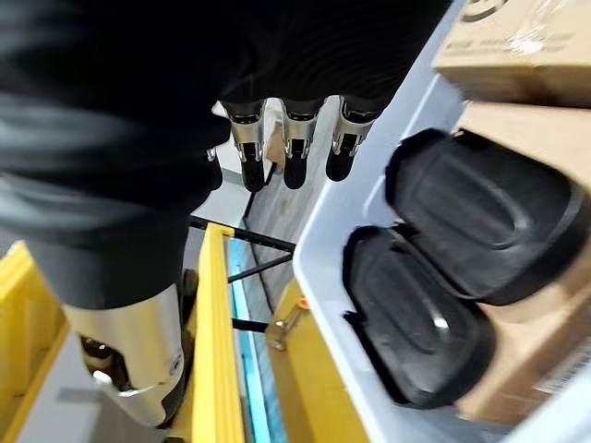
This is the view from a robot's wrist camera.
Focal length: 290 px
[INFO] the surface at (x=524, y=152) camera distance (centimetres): 26
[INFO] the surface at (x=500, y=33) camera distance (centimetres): 26
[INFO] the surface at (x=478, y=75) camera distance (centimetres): 29
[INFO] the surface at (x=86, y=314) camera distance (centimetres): 7
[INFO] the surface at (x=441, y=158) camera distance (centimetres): 34
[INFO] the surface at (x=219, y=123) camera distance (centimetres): 6
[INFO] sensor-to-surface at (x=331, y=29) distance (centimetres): 7
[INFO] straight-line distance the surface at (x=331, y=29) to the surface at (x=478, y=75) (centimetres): 31
